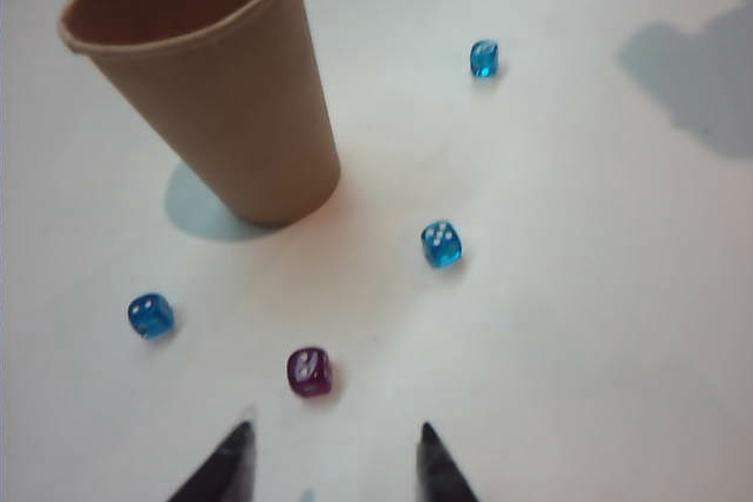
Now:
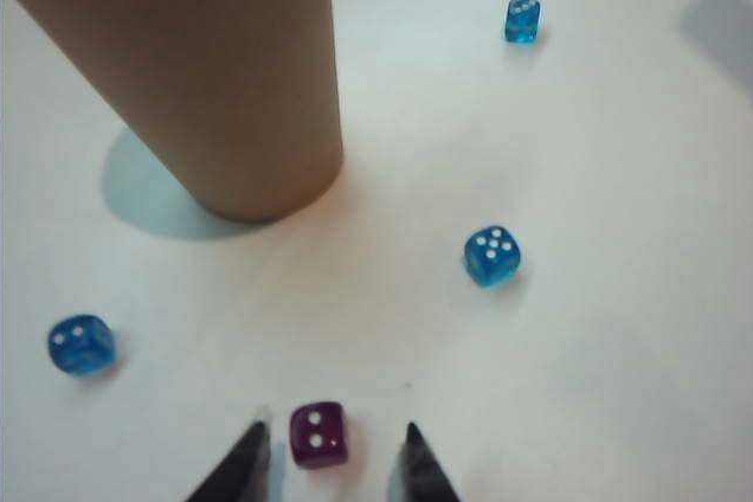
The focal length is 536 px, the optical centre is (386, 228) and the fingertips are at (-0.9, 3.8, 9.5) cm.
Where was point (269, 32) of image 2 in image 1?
[265, 90]
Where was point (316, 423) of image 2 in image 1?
[305, 361]
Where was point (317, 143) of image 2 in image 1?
[315, 162]
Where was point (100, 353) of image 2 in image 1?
[163, 321]
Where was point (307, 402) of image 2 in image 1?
[301, 347]
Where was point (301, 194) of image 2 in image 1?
[306, 202]
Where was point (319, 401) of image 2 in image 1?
[309, 347]
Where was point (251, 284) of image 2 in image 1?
[269, 271]
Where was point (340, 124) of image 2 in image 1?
[335, 147]
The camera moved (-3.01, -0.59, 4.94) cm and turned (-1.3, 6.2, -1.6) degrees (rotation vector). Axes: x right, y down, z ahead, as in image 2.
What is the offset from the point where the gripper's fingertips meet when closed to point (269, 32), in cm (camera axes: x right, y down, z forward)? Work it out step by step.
Same point in image 1: (265, 90)
Lens distortion: small
Corrected for the turn = (265, 90) rotated by (1.3, -6.2, 1.6) degrees = (206, 68)
Parallax in x = 206 - 269 = -63 px
Pixels from centre = 206 - 386 = -180 px
Depth = (focal length * move right - pixels from centre * move ahead) / parallax = (536 * (-3.01) - (-180) * 4.94) / (-63) = (-1613.36 - (-889.2)) / (-63) = -724.16 / (-63) = 11.5 cm
Right of the camera = (x - centre x) * depth / focal length = (269 - 386) * 11.5 / 536 = -2.5 cm
Down from the camera = (y - centre y) * depth / focal length = (32 - 228) * 11.5 / 536 = -4.2 cm
Offset = (right, down, depth) - fingertips = (-2.5, -4.2, 11.5) - (-0.9, 3.8, 9.5) = (-1.6, -8.0, 2.0) cm
Would closing now pinch that exact spot? no
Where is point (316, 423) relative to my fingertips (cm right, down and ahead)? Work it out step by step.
Same point in image 1: (305, 361)
Lens distortion: small
Corrected for the turn = (305, 361) rotated by (1.3, -6.2, 1.6) degrees = (241, 348)
Parallax in x = 241 - 316 = -75 px
Pixels from centre = 241 - 386 = -145 px
Depth = (focal length * move right - pixels from centre * move ahead) / parallax = (536 * (-3.01) - (-145) * 4.94) / (-75) = (-1613.36 - (-716.3)) / (-75) = -897.06 / (-75) = 12.0 cm
Right of the camera = (x - centre x) * depth / focal length = (316 - 386) * 12.0 / 536 = -1.6 cm
Down from the camera = (y - centre y) * depth / focal length = (423 - 228) * 12.0 / 536 = 4.4 cm
Offset = (right, down, depth) - fingertips = (-1.6, 4.4, 12.0) - (-0.9, 3.8, 9.5) = (-0.7, 0.6, 2.5) cm
Would closing now pinch that exact spot? no
